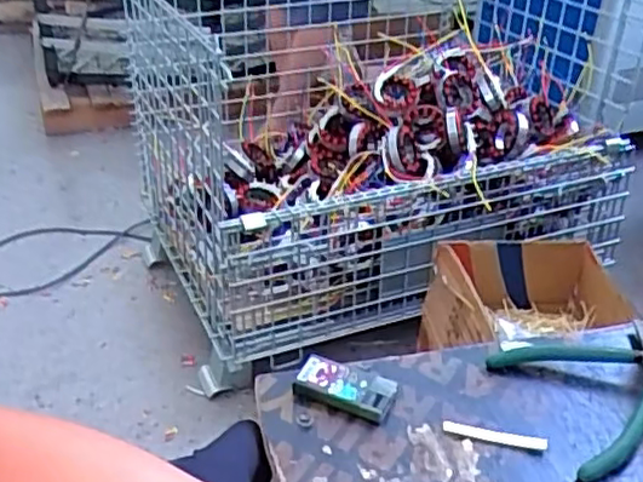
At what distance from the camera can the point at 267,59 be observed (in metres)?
1.950

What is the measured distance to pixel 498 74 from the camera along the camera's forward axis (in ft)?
5.387

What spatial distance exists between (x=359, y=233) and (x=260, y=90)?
817 millimetres

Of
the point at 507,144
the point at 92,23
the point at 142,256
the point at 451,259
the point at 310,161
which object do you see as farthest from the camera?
the point at 92,23

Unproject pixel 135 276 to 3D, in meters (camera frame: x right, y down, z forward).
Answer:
(-0.420, 0.080, 1.676)

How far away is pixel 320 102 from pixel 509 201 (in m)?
0.713

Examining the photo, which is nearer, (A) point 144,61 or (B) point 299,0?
(A) point 144,61

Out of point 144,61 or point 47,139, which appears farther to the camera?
point 47,139

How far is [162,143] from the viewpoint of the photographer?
1535 mm

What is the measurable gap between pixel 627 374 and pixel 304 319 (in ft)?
2.566

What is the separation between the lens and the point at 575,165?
1344mm

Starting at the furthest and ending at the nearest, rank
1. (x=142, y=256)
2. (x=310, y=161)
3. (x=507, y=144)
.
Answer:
(x=142, y=256)
(x=310, y=161)
(x=507, y=144)

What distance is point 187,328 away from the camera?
1518 millimetres

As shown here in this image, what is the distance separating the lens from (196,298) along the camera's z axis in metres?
1.423

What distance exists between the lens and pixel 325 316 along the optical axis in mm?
1306

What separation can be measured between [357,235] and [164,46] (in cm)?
60.4

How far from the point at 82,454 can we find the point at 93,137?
2102 millimetres

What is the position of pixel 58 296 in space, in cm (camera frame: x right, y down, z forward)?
(-56.3, 11.8, 159.2)

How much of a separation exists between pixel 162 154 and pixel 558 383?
1.159 m

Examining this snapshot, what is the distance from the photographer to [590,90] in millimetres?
1476

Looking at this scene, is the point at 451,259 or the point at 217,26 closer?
the point at 451,259

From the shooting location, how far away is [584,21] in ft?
5.049

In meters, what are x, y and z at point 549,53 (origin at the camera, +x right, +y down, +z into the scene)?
(0.461, -0.379, 1.536)
